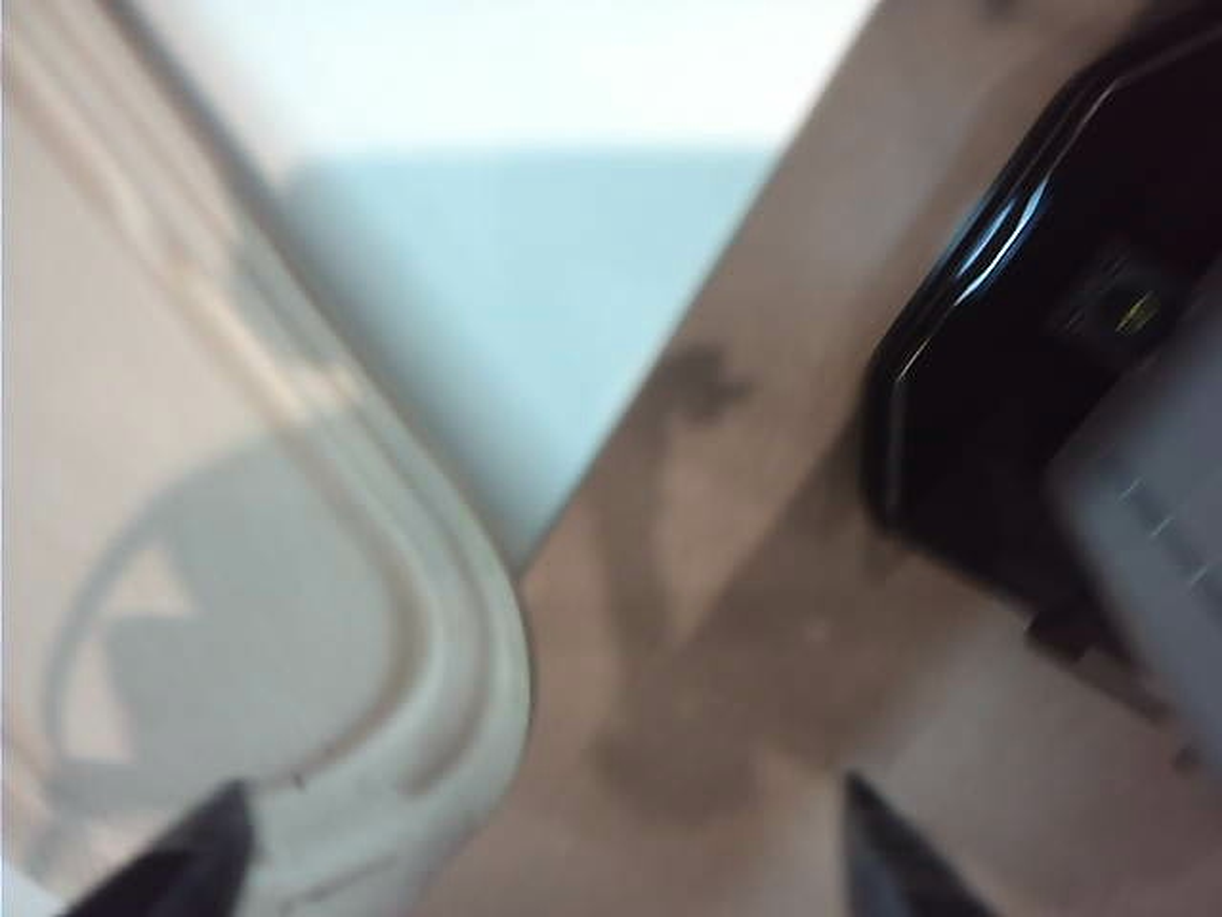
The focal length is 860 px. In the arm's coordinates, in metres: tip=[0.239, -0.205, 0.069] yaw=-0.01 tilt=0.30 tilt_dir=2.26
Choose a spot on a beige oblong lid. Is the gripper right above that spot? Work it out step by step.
Beige oblong lid: at (256, 591)
Spot straight below the gripper: (636, 601)
Error right in the picture ~ -0.062 m
Error up in the picture ~ 0.000 m
Picture right, in the arm's axes = (cos(yaw), sin(yaw)) = (cos(-0.01), sin(-0.01)) = (1.000, -0.010)
Picture up, in the arm's axes = (-sin(yaw), cos(yaw)) = (0.010, 1.000)
Move = error right * picture right + error up * picture up = -0.062 * (1.000, -0.010) + 0.000 * (0.010, 1.000) = (-0.062, 0.001) m
New position = tip + move = (0.239, -0.205) + (-0.062, 0.001) = (0.177, -0.204) m
Distance to move = sqrt((-0.062)**2 + 0.001**2) = 0.062 m
Lined up (within 0.02 m)? 0.062 >= 0.02, so no
